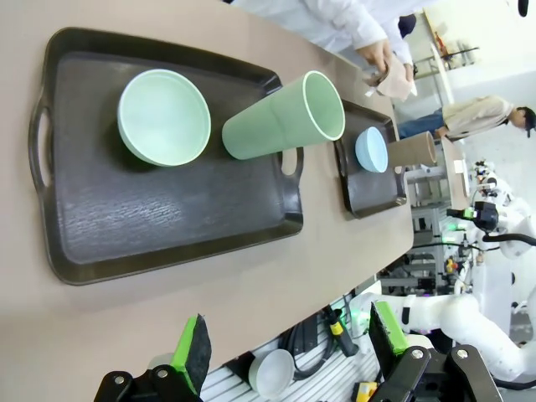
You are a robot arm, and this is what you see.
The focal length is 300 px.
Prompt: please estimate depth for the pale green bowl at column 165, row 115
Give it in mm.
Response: Roughly 358 mm

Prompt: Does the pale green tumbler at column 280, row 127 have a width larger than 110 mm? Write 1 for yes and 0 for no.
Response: 0

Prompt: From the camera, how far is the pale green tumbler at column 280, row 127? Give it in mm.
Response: Roughly 351 mm

